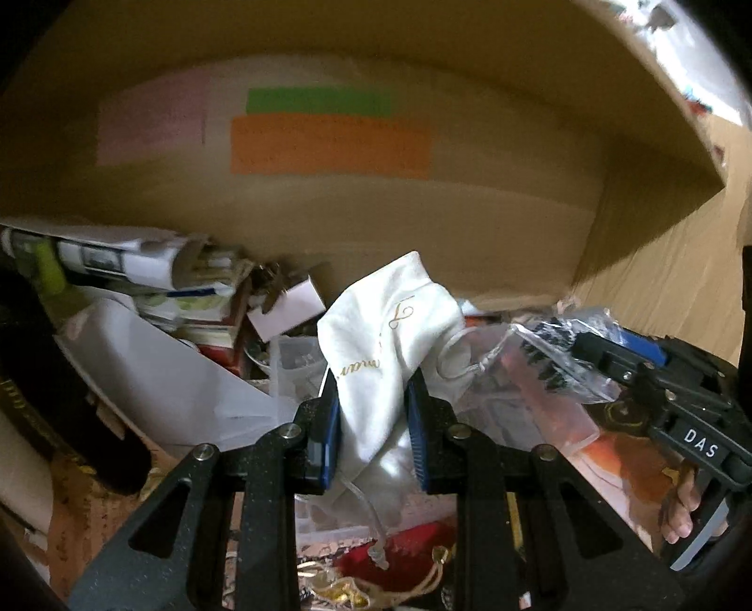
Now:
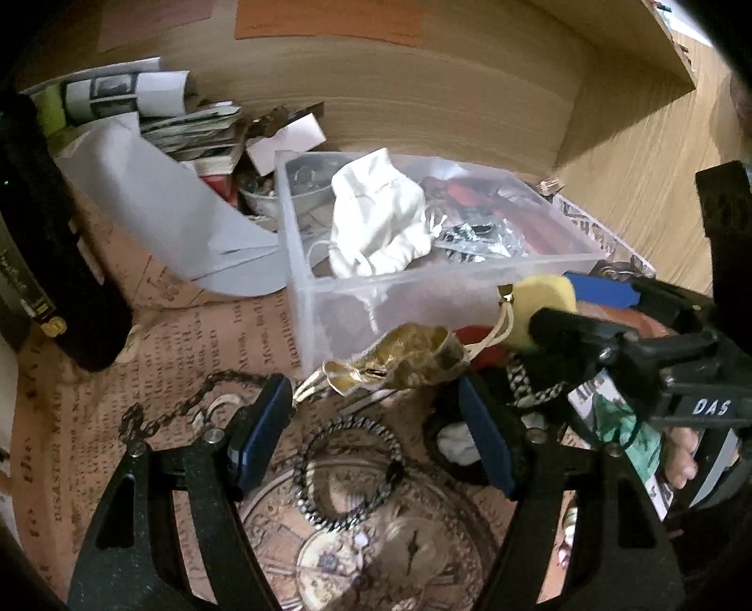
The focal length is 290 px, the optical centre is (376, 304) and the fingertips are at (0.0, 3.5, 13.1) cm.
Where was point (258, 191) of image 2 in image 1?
[260, 357]
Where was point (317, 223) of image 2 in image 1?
[315, 388]
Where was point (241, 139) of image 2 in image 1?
[240, 309]
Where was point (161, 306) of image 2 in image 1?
[176, 457]
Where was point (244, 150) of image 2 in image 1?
[245, 314]
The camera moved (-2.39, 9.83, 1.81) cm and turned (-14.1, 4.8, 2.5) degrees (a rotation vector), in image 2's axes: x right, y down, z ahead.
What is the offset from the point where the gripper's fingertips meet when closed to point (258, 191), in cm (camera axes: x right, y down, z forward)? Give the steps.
Match in image 1: (260, 357)
Lens distortion: too large to triangulate
Estimated depth ≈ 24.4 cm
Right of the camera ≈ -11.2 cm
Down from the camera ≈ -10.7 cm
From the fingertips = (right, down, depth) − fingertips = (-11.2, -10.7, 24.4) − (0.0, 3.5, 13.1) = (-11.2, -14.2, 11.3) cm
Would closing now pinch that exact spot? no
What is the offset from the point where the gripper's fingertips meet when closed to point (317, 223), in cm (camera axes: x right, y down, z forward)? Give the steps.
Match in image 1: (315, 388)
Lens distortion: too large to triangulate
Estimated depth ≈ 26.6 cm
Right of the camera ≈ -5.6 cm
Down from the camera ≈ -7.7 cm
From the fingertips = (right, down, depth) − fingertips = (-5.6, -7.7, 26.6) − (0.0, 3.5, 13.1) = (-5.6, -11.2, 13.5) cm
Would closing now pinch that exact spot? no
